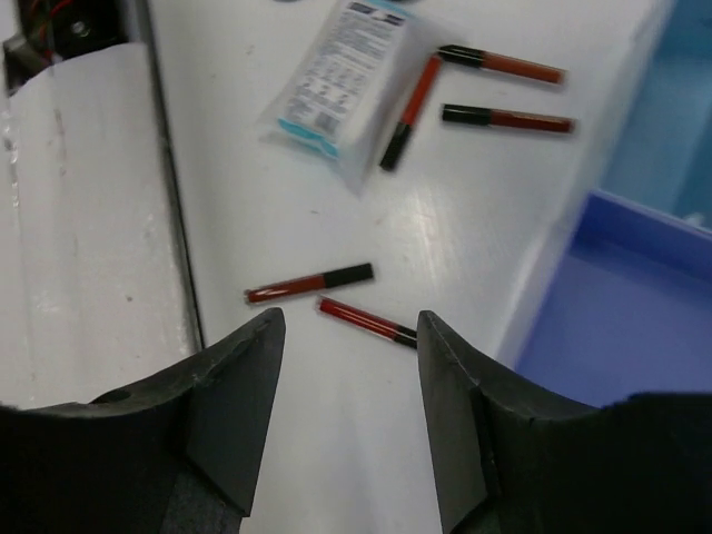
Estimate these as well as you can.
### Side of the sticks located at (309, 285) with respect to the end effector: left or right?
Looks like left.

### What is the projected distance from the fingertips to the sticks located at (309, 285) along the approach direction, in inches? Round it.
5 inches more.

